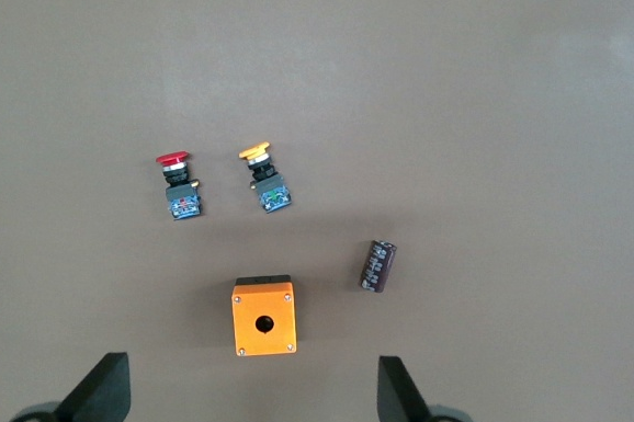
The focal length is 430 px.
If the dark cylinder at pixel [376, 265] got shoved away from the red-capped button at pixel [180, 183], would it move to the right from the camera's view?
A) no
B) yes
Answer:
B) yes
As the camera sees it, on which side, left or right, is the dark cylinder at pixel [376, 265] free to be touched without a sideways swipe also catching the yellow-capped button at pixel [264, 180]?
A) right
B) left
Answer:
A) right
